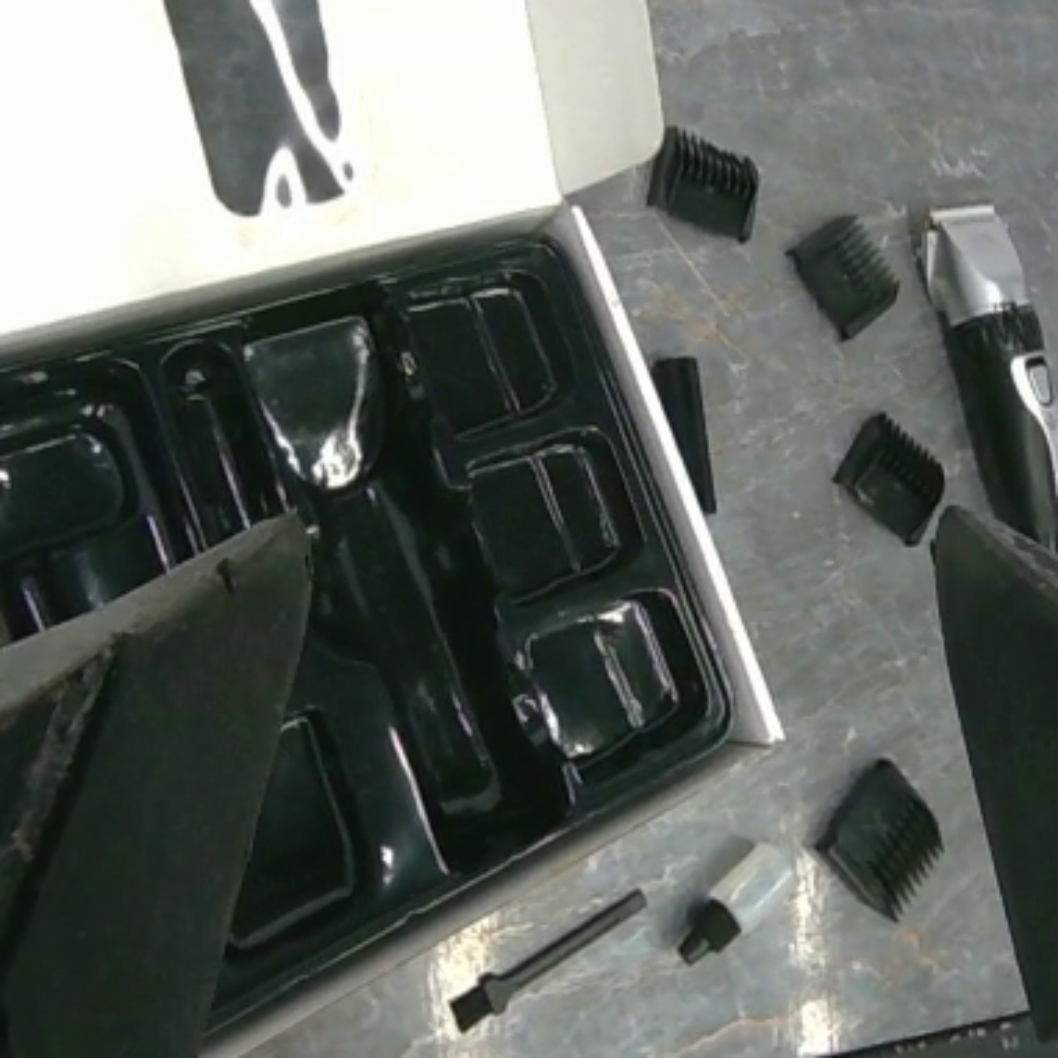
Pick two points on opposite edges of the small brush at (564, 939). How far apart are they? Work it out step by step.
Actual size ~ 7.8 cm
Endpoints: (455, 1021), (634, 889)
Size in pixels = sqrt((634 - 455)**2 + (1021 - 889)**2) = 222 px
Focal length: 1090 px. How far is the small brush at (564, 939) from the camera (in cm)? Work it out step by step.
Distance from the camera = focal length * actual size / size in pixels = 1090 * 7.8 / 222 = 38.3 cm
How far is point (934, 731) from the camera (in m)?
0.487
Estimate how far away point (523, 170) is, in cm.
37.6
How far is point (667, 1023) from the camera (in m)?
0.407
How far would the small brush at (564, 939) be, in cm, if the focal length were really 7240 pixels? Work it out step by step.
Distance from the camera = focal length * actual size / size in pixels = 7240 * 7.8 / 222 = 254.4 cm
